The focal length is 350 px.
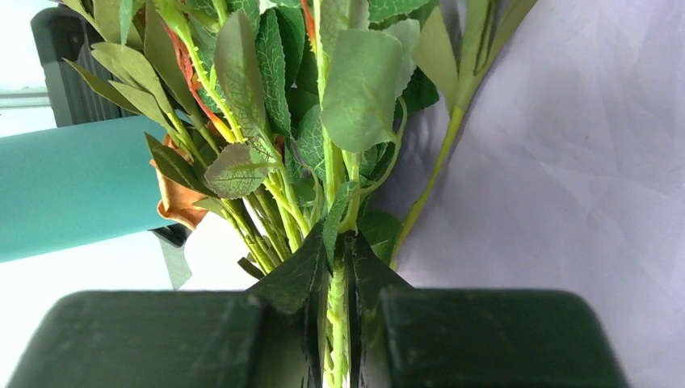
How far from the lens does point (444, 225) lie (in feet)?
0.42

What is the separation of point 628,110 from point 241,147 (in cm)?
10.7

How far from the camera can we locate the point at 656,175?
0.08 m

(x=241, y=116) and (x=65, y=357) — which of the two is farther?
(x=241, y=116)

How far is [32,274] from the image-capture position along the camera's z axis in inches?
23.90

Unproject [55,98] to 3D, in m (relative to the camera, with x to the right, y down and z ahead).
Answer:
(-0.254, -0.085, 0.303)

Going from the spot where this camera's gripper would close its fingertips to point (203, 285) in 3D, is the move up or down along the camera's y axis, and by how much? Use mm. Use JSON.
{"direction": "down", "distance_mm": 70}

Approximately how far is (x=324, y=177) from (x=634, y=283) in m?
0.09

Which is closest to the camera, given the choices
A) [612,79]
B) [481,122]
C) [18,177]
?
[612,79]

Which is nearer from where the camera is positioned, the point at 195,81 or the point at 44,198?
the point at 195,81

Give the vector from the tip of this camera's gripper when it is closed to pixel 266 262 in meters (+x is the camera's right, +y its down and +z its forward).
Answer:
(-0.034, 0.015, 0.016)

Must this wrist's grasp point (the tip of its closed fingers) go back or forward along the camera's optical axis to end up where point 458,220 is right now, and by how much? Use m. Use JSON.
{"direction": "back", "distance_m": 0.027}

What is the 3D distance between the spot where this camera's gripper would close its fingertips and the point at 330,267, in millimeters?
37

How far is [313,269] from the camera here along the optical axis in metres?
0.10

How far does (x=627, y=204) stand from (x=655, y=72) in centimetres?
3.0

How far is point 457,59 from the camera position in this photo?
10.8cm

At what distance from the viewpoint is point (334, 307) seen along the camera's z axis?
0.12 meters

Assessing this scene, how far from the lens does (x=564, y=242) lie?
3.80 inches

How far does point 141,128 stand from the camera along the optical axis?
0.872 ft

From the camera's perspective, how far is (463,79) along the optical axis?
10.4cm

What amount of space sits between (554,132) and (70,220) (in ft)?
0.95

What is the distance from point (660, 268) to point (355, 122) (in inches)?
3.17

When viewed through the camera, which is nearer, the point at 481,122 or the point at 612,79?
the point at 612,79

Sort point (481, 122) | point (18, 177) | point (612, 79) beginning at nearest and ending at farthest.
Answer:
point (612, 79) → point (481, 122) → point (18, 177)

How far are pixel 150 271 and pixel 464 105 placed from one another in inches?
30.39

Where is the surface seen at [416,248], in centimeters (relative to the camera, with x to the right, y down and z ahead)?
(2.9, 2.1, 14.0)

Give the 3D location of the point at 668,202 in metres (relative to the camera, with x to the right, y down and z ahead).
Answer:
(0.073, 0.002, 0.078)
